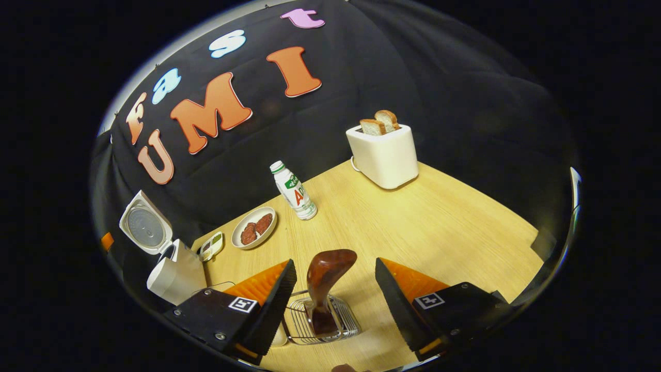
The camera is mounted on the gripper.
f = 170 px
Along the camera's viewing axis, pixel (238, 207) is 74.1 centimeters out.
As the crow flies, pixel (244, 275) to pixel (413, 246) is 42.8 centimeters.
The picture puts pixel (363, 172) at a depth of 51.5 centimeters.
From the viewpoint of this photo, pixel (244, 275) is 34.6 centimeters away.
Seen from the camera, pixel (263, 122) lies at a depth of 56.7 centimeters.
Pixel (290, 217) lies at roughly 50.8 centimeters from the camera.
